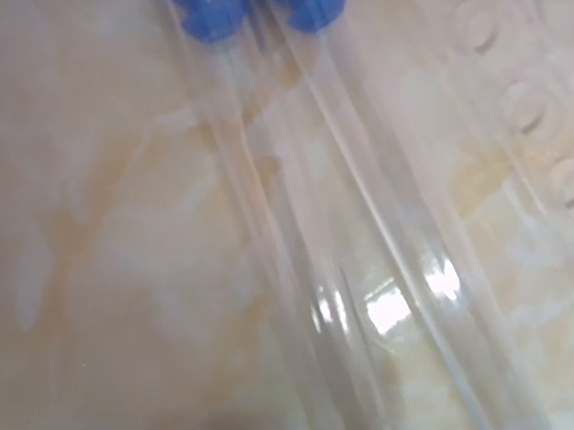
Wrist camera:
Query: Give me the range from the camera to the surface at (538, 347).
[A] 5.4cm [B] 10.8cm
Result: B
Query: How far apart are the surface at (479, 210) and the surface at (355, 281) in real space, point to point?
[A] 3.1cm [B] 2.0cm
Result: A
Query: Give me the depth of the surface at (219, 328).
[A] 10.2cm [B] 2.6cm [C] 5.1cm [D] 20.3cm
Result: A
